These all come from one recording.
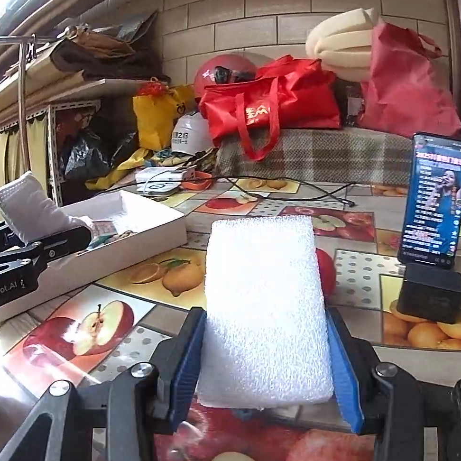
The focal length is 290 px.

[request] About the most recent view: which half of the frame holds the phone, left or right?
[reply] right
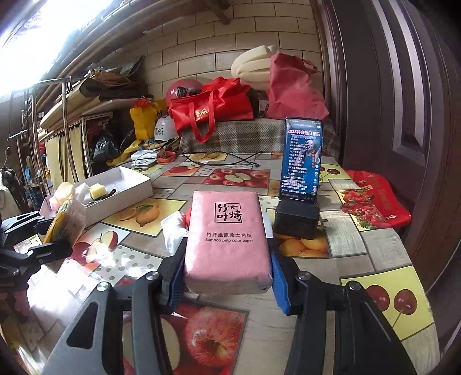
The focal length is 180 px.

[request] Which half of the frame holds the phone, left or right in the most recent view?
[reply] right
